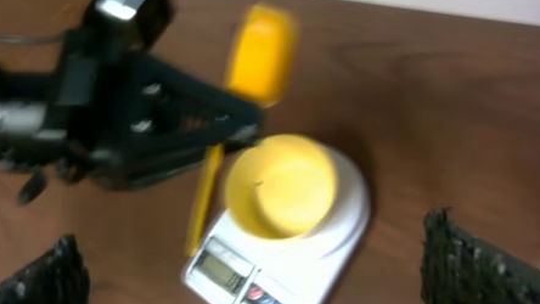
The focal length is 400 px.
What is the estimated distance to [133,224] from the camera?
1.804 ft

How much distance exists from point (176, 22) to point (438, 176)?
1.804 ft

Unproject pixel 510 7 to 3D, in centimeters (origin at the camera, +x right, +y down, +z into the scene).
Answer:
(30.1, -18.2, 50.4)

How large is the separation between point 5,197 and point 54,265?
71.7 cm

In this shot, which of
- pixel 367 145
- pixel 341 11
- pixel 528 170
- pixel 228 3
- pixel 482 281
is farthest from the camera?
pixel 228 3

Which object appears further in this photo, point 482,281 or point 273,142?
point 273,142

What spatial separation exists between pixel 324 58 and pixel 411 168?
0.213 metres

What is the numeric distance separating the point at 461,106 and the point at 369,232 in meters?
0.192

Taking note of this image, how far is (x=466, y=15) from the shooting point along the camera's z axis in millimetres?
546

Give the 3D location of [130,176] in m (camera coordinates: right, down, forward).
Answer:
(-0.079, 0.014, 0.220)

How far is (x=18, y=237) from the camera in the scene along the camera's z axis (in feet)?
1.972

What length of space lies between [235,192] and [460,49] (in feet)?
1.147

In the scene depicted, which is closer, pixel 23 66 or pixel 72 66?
pixel 72 66

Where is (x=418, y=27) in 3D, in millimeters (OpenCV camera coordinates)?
(210, -177, 563)

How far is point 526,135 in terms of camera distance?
45.0cm

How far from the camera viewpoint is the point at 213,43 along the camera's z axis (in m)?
0.684

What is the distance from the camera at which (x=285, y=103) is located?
0.569 meters

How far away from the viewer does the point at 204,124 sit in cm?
22.0

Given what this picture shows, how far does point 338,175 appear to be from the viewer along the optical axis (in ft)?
1.474

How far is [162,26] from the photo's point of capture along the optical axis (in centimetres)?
26.1

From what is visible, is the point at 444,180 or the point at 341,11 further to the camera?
the point at 341,11

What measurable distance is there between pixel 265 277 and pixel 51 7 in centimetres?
84.2

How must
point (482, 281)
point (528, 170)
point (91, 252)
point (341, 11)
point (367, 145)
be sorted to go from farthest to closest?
1. point (341, 11)
2. point (91, 252)
3. point (367, 145)
4. point (528, 170)
5. point (482, 281)
